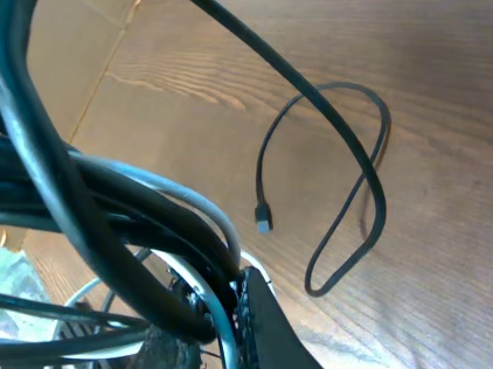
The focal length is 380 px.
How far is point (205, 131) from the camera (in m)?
0.57
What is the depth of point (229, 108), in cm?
54.9
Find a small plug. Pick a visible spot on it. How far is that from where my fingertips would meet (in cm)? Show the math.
Where the fingertips would meet: at (206, 304), depth ≈ 9.5 cm
Small plug: at (263, 215), depth ≈ 43.5 cm
Forward = object depth − fingertip depth = 43.5 − 9.5 = 34.0 cm
Right of the fingertips ≈ 6.5 cm
Down from the fingertips ≈ 2.3 cm
Total distance = √(forward² + right² + down²) = √(34.0² + 6.5² + 2.3²) = 34.7 cm
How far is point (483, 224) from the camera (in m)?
0.29
